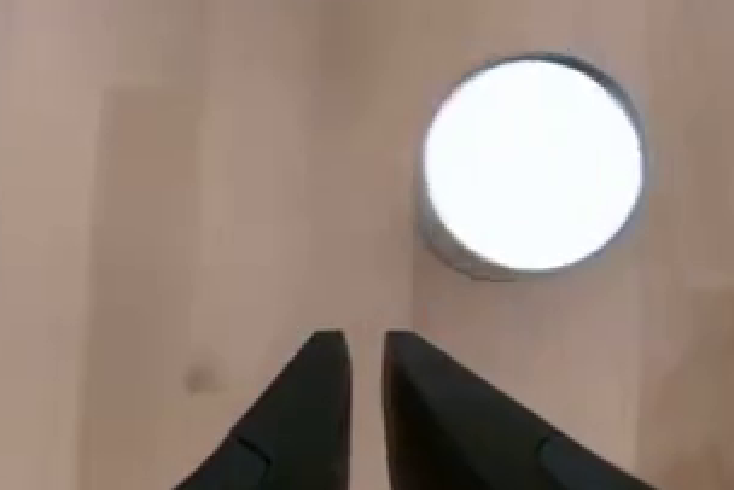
Checking: how far is the can located at (534, 162) from my camera right now?
A: 4 inches B: 9 inches
Answer: B
